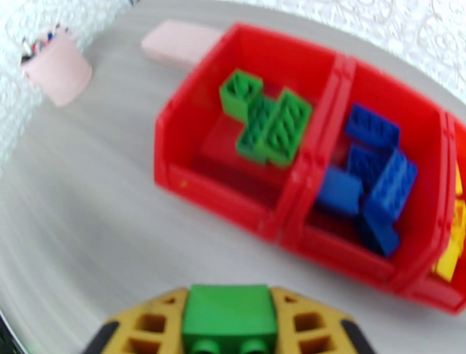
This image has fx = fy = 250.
From the camera's view, relative to the small green brick near (242, 90), the blue brick near (367, 127) is on the right.
Carrying the small green brick near (242, 90) to the blue lego near (387, 198) means a horizontal move to the right in the frame.
Vertical direction in the photo, the blue brick near (367, 127) to the blue lego near (387, 198): down.
Along the image's vertical axis, the blue lego near (387, 198) is displaced from the small green brick near (242, 90) in this direction: down.
